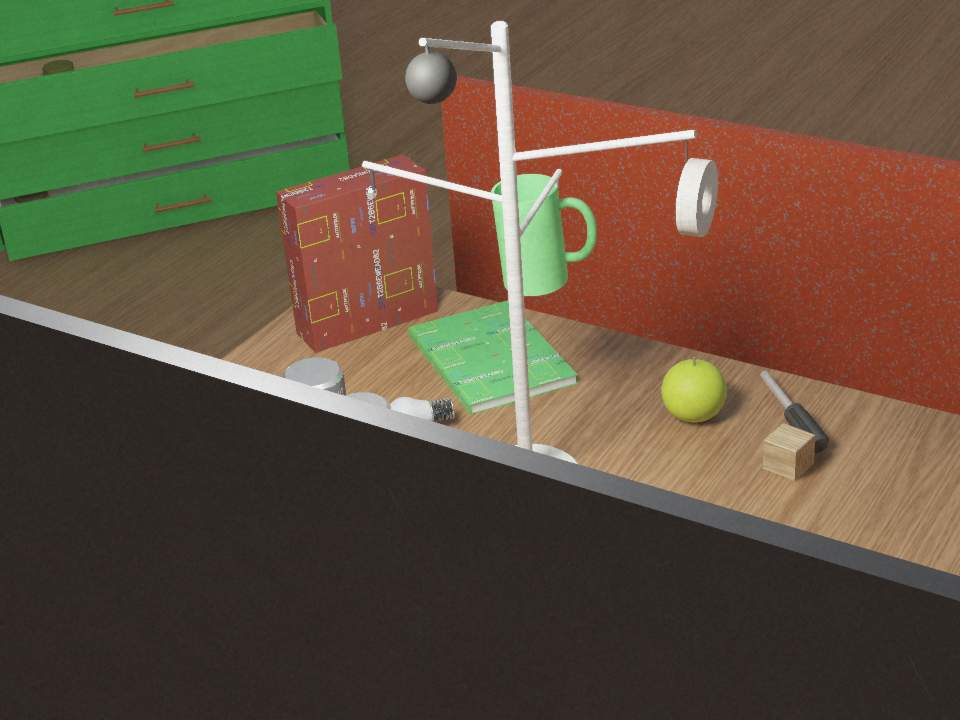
Work out how far the spot at pixel (397, 283) is from the camera's viewpoint.
Approx. 201 centimeters

Looking at this photo, what's the depth of the mug at pixel (542, 235)?
Approx. 167 centimeters

Please tell me the depth of the screwdriver at pixel (797, 414) as seen from the camera.
Approx. 177 centimeters

I'd like to know which is nearer the camera: the spot at pixel (358, 252) or the spot at pixel (498, 235).
The spot at pixel (498, 235)

How far does the spot at pixel (501, 359) sit from the screwdriver at pixel (797, 414)?
Approx. 36 centimeters

Compute the depth of the book at pixel (486, 357) in camera coordinates.
Approx. 193 centimeters

